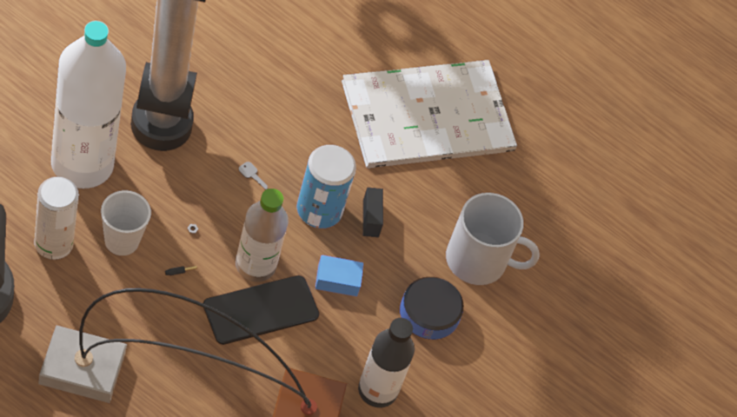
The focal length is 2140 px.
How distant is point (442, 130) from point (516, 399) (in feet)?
1.432

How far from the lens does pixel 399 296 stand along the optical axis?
298.2 cm

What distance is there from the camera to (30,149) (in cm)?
300.6

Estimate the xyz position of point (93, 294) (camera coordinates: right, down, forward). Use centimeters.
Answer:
(-37.4, 11.7, 290.0)

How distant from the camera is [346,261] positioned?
2966 millimetres

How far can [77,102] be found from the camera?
281.5 cm

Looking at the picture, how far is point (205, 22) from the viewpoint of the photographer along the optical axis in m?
3.177

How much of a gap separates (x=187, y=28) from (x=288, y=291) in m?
0.430

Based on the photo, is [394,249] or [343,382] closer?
[343,382]

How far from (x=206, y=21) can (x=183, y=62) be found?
355 mm

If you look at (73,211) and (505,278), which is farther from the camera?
(505,278)

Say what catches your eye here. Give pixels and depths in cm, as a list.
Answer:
- bottle (388, 364): 278.1 cm

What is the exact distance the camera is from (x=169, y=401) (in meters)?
2.834

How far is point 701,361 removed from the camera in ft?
9.873

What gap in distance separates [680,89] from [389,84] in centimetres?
45.8

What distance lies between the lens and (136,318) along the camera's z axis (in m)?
2.892

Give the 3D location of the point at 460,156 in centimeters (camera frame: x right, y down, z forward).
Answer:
(13.4, -7.6, 312.4)

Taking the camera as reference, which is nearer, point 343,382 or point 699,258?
point 343,382
